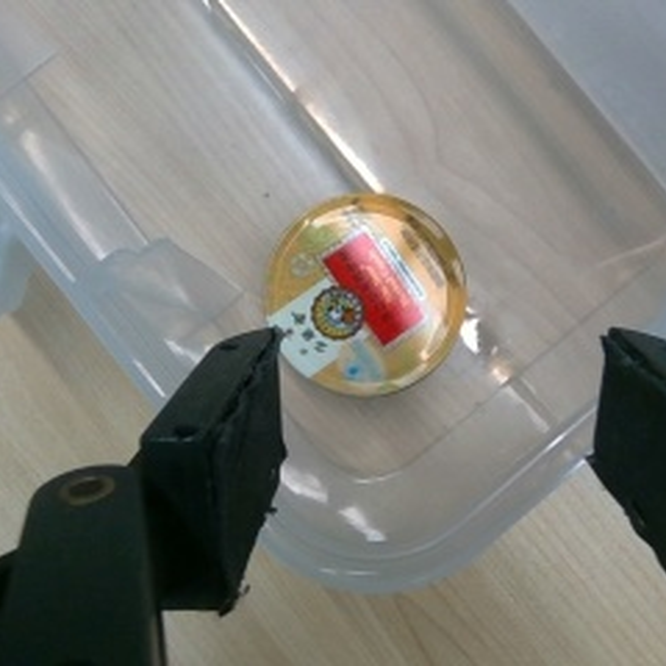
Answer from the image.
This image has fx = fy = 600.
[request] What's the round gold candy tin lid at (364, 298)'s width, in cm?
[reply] Something like 6.8 cm.
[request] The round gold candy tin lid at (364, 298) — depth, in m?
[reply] 0.207 m from the camera.
